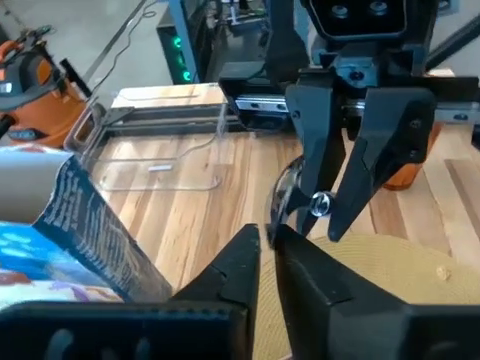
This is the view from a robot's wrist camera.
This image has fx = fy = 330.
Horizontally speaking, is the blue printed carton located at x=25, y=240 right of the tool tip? no
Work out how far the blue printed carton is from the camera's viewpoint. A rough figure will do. Somewhere near 9in.
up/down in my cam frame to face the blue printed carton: Down, toward the blue printed carton.
